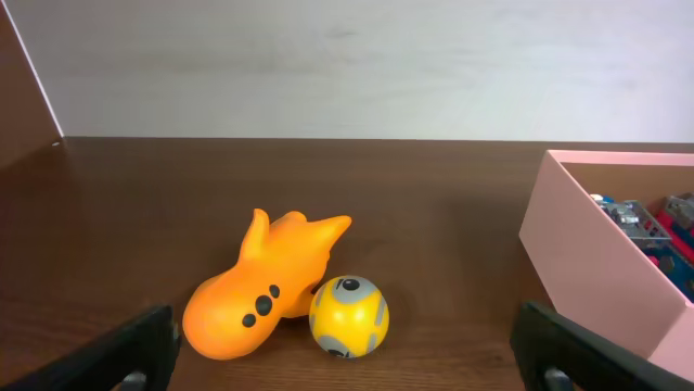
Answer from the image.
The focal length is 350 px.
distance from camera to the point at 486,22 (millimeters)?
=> 516 millimeters
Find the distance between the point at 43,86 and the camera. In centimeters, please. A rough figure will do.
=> 60 centimeters
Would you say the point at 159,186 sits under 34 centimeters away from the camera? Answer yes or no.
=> No
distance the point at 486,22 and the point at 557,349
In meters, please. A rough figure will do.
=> 0.55 meters
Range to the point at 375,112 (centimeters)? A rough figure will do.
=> 59 centimeters
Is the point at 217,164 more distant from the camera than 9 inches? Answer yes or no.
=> Yes
